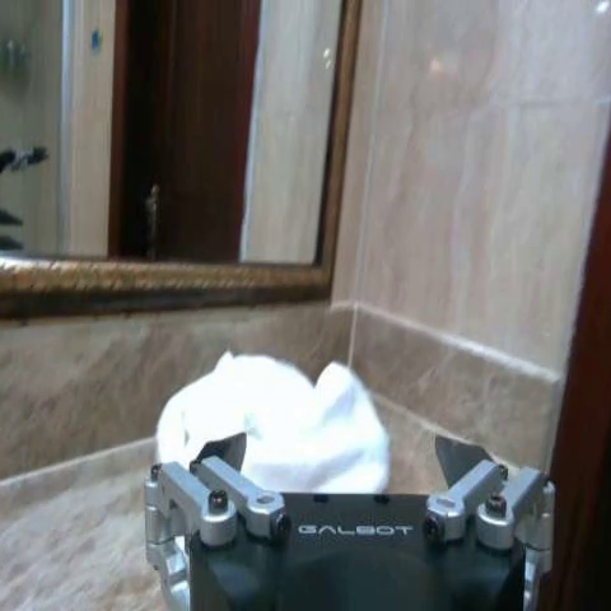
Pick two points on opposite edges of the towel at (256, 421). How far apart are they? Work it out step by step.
Physical size ≈ 28.2 cm
Opposite edges: (162, 412), (388, 434)
Size in pixels = √((388 - 162)² + (434 - 412)²) = 227 px
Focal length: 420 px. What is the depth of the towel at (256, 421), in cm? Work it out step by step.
Distance = focal length · physical size / size in pixels = 420 · 28.2 / 227 = 52.2 cm
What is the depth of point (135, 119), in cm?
141.8
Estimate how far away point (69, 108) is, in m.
1.725
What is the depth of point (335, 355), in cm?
76.6
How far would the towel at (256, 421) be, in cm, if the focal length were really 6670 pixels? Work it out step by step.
Distance = focal length · physical size / size in pixels = 6670 · 28.2 / 227 = 828.6 cm
